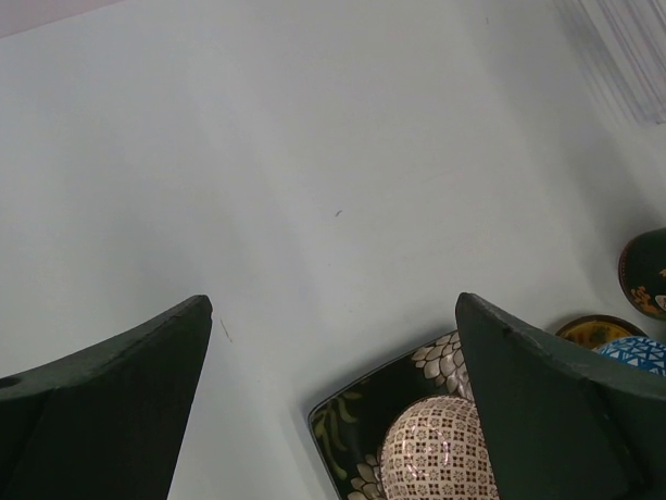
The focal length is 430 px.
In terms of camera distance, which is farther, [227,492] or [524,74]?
[524,74]

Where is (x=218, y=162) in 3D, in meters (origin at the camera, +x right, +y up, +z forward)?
(-0.119, 0.093, 0.447)

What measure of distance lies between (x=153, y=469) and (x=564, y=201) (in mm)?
495

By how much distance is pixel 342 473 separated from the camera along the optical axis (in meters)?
0.39

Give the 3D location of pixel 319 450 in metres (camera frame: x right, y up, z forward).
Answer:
(-0.011, -0.184, 0.389)

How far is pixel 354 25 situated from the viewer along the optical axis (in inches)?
19.24

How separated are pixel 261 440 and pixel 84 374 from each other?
362mm

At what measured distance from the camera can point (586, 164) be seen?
1.594ft

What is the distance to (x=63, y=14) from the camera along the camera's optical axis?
45.4 cm

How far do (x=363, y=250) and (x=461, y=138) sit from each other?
0.17 meters

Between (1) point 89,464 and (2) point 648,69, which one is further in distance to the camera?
(2) point 648,69

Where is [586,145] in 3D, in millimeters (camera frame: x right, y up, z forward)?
(298, 124, 490)

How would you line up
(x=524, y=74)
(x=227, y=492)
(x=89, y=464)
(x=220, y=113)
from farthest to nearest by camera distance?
(x=524, y=74) > (x=220, y=113) > (x=227, y=492) > (x=89, y=464)

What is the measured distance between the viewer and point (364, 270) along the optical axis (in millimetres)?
443

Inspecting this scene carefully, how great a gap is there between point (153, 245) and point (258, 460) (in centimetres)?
23.3

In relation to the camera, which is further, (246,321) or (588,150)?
(588,150)

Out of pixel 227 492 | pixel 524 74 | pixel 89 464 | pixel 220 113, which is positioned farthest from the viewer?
pixel 524 74

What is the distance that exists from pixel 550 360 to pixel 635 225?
0.50 m

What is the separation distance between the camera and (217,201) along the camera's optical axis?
44.0cm

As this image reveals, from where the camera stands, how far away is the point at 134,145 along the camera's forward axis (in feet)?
1.45

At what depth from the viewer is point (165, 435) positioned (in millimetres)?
112

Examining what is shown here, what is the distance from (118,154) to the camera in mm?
439

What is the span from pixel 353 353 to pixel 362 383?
0.03 m
